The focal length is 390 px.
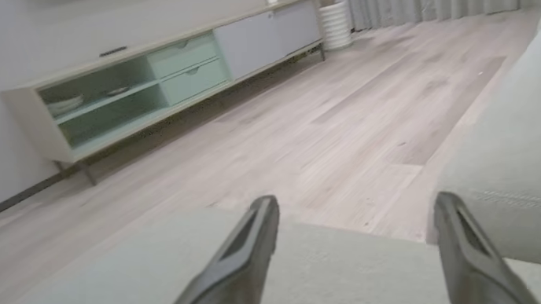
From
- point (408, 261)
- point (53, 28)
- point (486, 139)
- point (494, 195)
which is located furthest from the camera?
point (53, 28)

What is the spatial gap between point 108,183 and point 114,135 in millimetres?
253

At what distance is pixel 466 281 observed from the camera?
73mm

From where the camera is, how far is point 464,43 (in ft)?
8.134

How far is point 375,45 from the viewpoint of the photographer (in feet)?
10.467

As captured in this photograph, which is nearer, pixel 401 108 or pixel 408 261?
pixel 408 261

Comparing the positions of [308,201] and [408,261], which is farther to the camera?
[308,201]

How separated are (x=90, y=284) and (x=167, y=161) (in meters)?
1.563

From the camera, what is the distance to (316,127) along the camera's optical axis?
6.086 ft

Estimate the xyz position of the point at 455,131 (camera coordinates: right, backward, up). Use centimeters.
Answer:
(68.9, -136.1, 8.1)

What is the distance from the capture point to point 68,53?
2263mm

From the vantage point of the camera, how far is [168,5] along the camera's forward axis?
8.675ft

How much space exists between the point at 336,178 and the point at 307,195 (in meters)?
0.125

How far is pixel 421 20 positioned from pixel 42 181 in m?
3.309

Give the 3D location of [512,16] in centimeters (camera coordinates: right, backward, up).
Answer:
(191.2, -283.4, 110.6)

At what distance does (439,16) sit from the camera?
3.491 metres

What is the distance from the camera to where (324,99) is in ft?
7.345

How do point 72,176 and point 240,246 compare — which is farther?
point 72,176

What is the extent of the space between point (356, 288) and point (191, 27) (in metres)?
2.669

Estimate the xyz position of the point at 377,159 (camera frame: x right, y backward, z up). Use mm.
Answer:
(385, -1373, -24)

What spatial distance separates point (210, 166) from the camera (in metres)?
1.808

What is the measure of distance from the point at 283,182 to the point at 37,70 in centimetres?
148.0

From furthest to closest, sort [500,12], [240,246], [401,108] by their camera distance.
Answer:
[500,12] → [401,108] → [240,246]
